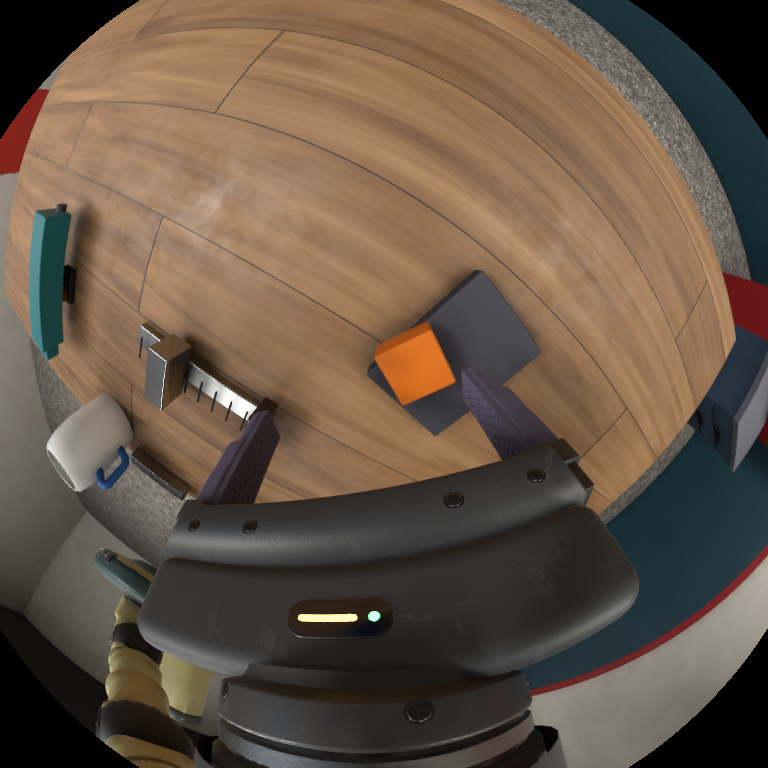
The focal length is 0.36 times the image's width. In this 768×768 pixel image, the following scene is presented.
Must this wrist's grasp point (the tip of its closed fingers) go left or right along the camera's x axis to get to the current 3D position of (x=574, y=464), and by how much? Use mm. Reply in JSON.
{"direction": "right", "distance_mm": 69}

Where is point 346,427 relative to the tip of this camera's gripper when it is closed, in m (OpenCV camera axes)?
(-0.032, 0.037, 0.156)

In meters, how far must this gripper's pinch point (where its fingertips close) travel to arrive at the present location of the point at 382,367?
0.07

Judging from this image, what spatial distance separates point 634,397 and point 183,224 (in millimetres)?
606

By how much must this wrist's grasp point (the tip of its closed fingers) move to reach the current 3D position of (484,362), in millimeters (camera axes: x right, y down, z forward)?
(103, -32, 90)

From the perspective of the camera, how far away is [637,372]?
25.7cm

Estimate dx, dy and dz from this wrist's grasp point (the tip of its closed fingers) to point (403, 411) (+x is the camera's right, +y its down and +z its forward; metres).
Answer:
(0.031, 0.018, 0.143)

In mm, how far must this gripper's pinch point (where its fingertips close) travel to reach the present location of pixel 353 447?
182

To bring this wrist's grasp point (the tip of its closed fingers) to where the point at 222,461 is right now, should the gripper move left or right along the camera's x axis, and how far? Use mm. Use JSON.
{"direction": "left", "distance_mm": 64}

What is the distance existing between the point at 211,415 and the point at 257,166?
0.984ft

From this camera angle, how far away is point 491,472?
0.198ft

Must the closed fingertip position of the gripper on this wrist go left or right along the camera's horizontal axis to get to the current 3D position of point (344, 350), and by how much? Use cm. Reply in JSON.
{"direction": "left", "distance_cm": 2.8}

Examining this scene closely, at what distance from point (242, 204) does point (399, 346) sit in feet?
0.68

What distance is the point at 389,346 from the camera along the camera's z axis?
21.7 centimetres

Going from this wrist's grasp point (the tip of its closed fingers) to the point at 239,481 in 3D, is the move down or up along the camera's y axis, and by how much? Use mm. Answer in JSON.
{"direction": "down", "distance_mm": 30}

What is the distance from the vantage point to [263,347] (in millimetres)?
267

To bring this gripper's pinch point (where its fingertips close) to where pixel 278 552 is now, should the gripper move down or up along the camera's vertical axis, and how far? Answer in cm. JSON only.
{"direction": "down", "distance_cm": 2.5}

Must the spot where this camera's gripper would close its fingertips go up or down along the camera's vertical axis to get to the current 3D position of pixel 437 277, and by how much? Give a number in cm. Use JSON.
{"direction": "up", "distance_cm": 10.8}

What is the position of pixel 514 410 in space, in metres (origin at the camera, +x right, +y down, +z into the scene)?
(0.052, 0.011, 0.100)

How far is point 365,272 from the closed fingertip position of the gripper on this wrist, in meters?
0.14
